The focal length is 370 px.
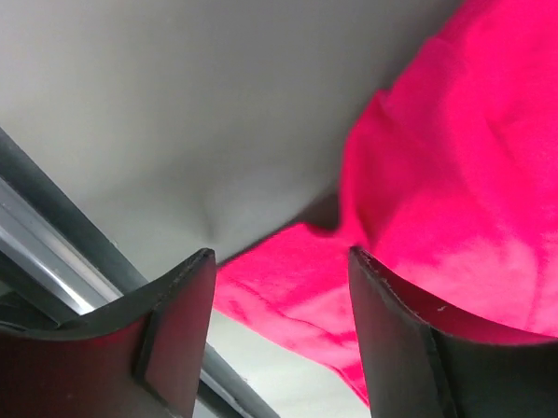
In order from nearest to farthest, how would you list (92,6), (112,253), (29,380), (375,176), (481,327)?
(29,380)
(481,327)
(92,6)
(375,176)
(112,253)

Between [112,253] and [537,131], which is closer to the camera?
[537,131]

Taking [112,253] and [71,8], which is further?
[112,253]

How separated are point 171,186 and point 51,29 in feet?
0.20

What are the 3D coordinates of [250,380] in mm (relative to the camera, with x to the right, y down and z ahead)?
(-18, 110, 233)

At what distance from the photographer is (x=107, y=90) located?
0.12m

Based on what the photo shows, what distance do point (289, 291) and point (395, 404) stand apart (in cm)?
9.1

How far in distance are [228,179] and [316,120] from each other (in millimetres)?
40

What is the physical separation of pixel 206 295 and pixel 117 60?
8.2cm

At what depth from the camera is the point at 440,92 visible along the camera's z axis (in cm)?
11.2

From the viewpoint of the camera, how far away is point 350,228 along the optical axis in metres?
0.15

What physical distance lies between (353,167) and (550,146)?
0.214ft

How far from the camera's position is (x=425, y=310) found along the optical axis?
0.272 ft

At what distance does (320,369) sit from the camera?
22.3cm

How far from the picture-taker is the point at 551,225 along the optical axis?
0.462 feet

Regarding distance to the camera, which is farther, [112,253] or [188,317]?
[112,253]

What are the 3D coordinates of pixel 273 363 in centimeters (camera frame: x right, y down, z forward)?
(-0.3, 9.3, 22.0)

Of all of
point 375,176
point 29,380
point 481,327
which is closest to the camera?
point 29,380

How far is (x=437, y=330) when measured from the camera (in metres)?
0.07

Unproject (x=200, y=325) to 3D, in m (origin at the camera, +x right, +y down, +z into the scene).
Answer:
(-0.026, 0.038, 0.120)

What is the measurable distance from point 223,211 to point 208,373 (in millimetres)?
141

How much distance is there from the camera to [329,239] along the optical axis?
0.15 meters

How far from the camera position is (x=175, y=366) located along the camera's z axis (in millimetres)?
94
